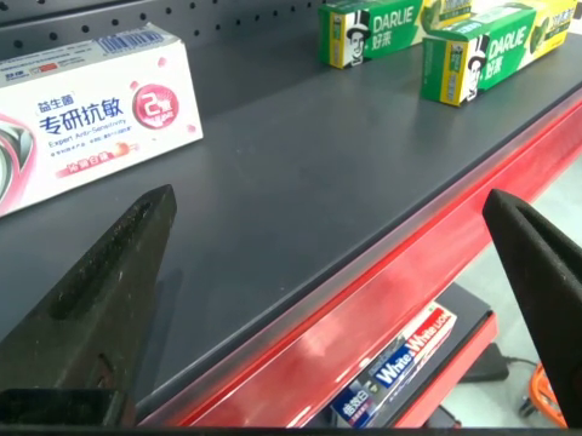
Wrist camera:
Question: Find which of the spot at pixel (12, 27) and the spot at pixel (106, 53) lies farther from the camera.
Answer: The spot at pixel (12, 27)

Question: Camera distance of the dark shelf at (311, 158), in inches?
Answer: 9.2 inches

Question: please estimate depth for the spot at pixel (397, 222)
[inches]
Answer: 7.9 inches

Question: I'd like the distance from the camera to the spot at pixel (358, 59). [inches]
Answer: 13.8 inches

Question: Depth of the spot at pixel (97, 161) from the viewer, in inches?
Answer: 9.4 inches

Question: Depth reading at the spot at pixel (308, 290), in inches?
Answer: 6.8 inches

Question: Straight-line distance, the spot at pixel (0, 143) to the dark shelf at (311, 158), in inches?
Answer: 6.6 inches

